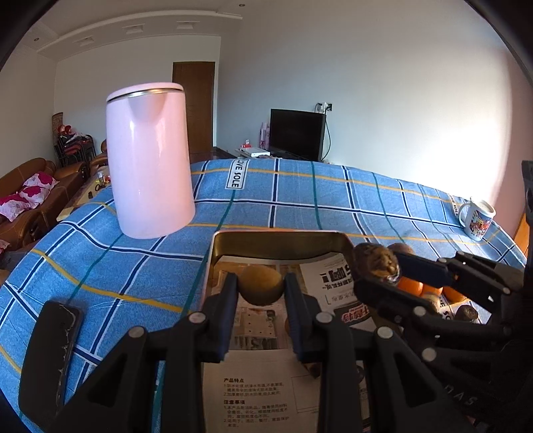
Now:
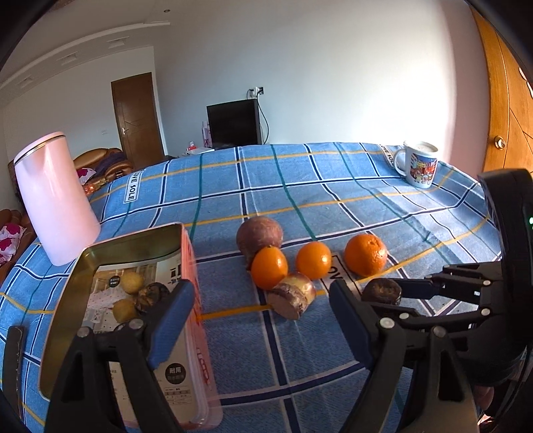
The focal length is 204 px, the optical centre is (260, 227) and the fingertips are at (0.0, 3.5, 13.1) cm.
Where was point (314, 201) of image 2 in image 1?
[411, 235]
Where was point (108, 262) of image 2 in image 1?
[236, 253]
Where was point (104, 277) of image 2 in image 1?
[231, 270]
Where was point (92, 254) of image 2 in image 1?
[224, 240]
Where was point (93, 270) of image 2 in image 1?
[216, 259]
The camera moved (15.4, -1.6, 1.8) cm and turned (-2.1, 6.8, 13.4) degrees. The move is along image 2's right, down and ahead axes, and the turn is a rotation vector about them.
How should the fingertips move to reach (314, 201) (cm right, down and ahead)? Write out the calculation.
Same point in image 1: (411, 235)
Lens distortion: too large to triangulate
Estimated depth ~ 32.1 cm
Right of the camera ~ 8.7 cm
Down from the camera ~ -4.3 cm
Offset = (right, down, depth) - fingertips = (8.7, -4.3, 32.1) - (0.0, 3.5, 13.1) = (8.7, -7.8, 19.0) cm
If I closed now, would that point be between the fingertips? no
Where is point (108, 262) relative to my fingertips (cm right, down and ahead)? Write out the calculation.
Same point in image 1: (236, 253)
Lens distortion: too large to triangulate
Estimated depth ~ 21.1 cm
Right of the camera ~ -20.1 cm
Down from the camera ~ 4.5 cm
Offset = (right, down, depth) - fingertips = (-20.1, 4.5, 21.1) - (0.0, 3.5, 13.1) = (-20.1, 1.0, 8.0) cm
If I closed now, would that point be between the fingertips? no
